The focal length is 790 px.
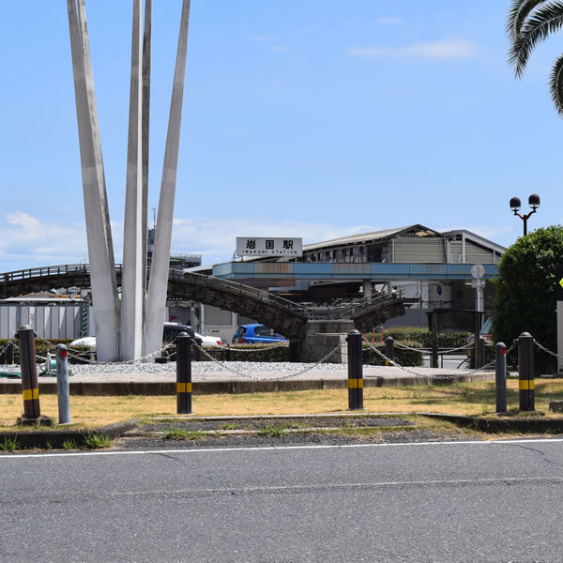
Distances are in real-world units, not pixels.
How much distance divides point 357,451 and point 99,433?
2.88 meters

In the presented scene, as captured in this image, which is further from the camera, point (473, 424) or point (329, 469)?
point (473, 424)

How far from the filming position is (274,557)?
4555 millimetres

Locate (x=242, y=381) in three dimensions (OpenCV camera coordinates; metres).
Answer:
(-0.74, 1.90, 14.98)

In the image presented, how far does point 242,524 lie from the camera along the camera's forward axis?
17.4 ft

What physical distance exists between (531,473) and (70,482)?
402cm

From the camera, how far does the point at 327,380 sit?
51.4 ft

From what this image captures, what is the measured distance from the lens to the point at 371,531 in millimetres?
5105

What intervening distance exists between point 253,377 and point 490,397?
14.1ft

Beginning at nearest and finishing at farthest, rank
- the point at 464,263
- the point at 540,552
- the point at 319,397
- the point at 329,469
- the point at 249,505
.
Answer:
the point at 540,552, the point at 249,505, the point at 329,469, the point at 319,397, the point at 464,263

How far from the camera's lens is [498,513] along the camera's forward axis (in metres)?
5.57

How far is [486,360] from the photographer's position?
86.6 feet

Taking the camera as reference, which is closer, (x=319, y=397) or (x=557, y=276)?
(x=319, y=397)

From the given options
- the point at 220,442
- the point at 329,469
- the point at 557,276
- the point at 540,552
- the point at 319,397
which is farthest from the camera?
the point at 557,276

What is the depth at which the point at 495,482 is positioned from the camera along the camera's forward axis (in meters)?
6.62

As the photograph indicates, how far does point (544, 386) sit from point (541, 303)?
3.96 meters

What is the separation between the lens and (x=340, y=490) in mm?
6324

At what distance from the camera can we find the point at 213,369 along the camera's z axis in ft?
64.9

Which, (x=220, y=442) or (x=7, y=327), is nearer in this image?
(x=220, y=442)

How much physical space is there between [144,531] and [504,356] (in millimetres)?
6855

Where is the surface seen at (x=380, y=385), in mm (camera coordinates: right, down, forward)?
(2035, 2132, 16172)

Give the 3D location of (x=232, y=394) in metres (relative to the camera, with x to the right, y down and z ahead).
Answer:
(-0.92, 2.11, 14.70)

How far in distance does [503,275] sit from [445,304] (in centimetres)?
4987
